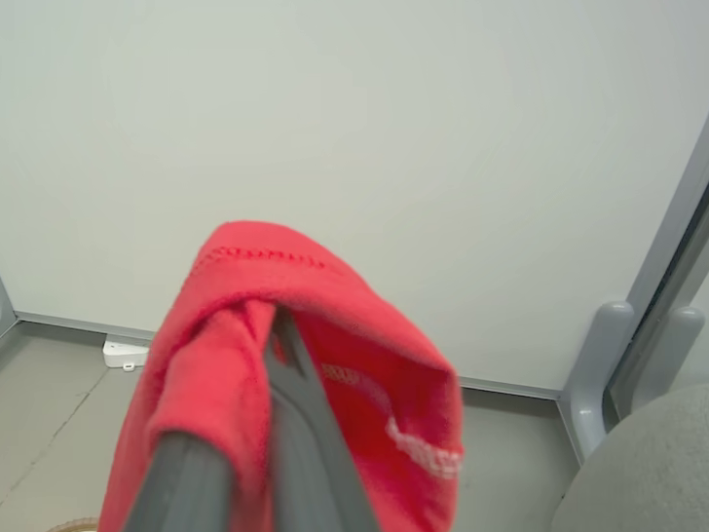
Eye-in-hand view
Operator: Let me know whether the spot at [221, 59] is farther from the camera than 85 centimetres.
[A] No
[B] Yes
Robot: [A] No
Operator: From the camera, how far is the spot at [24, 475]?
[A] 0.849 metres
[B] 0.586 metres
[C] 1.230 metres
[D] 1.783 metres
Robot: [B] 0.586 metres
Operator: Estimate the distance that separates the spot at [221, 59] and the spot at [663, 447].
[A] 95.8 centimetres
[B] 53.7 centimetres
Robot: [B] 53.7 centimetres
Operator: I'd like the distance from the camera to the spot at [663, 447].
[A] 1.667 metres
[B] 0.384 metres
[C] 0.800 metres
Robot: [B] 0.384 metres
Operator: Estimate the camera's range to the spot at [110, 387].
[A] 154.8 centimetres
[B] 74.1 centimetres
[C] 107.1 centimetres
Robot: [B] 74.1 centimetres
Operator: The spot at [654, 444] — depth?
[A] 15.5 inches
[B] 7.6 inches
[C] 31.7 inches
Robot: [A] 15.5 inches
